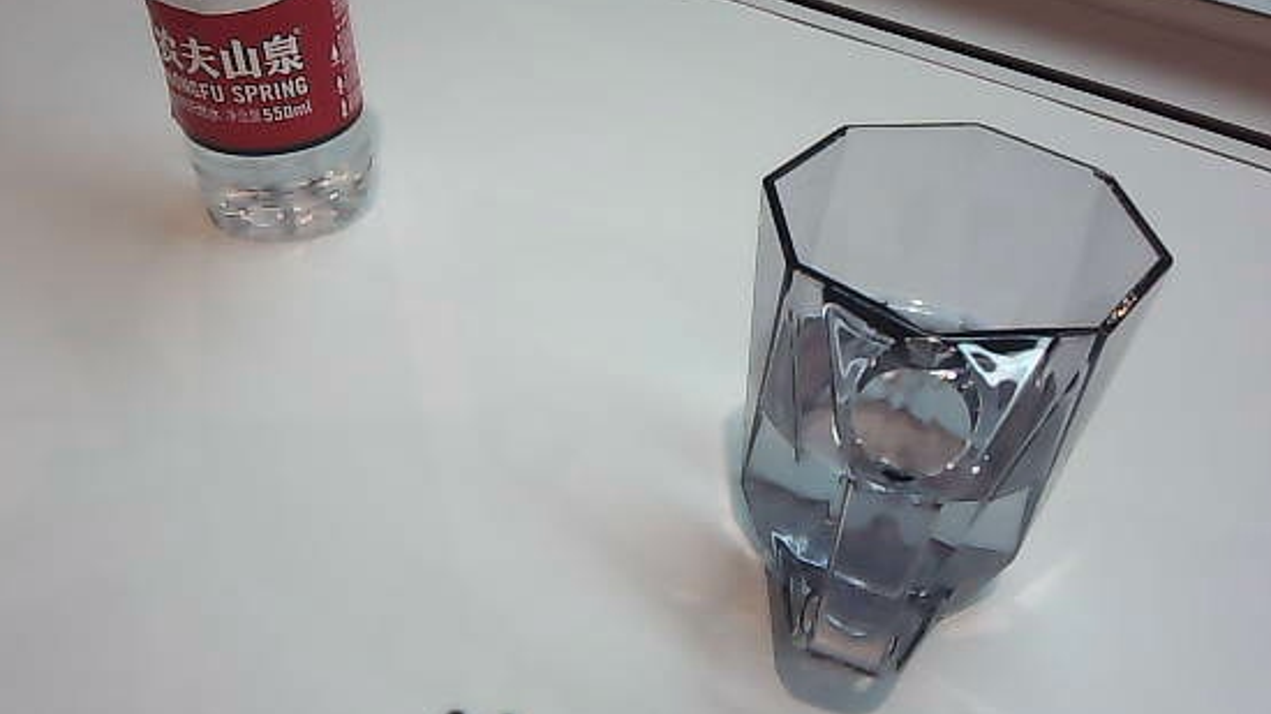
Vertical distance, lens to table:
22.9 cm
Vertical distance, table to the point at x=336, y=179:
1.9 cm
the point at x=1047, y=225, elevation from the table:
8.8 cm
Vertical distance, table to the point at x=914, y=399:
8.9 cm
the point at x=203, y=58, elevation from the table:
7.2 cm
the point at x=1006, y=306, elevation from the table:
6.3 cm
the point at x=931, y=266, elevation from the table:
6.6 cm
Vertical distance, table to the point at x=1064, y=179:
10.0 cm
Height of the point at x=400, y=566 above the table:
0.0 cm
